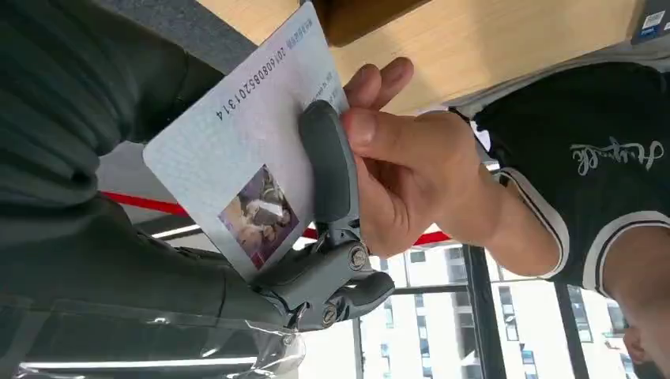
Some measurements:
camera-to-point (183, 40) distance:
153 cm
